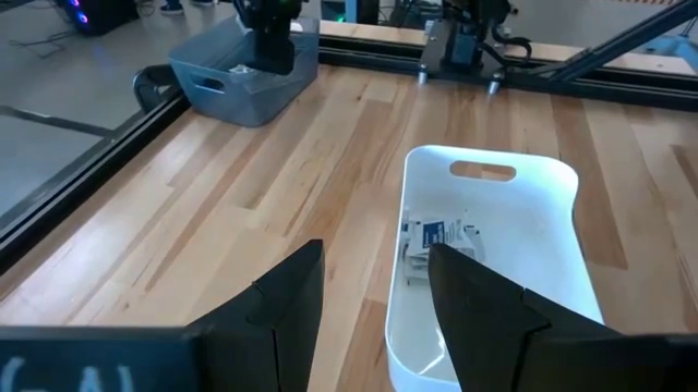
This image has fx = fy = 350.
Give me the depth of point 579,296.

0.248 meters

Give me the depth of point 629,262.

0.315 meters

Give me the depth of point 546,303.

0.069 meters

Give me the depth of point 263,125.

0.472 meters

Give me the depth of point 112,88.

2.309 meters

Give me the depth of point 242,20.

0.414 meters

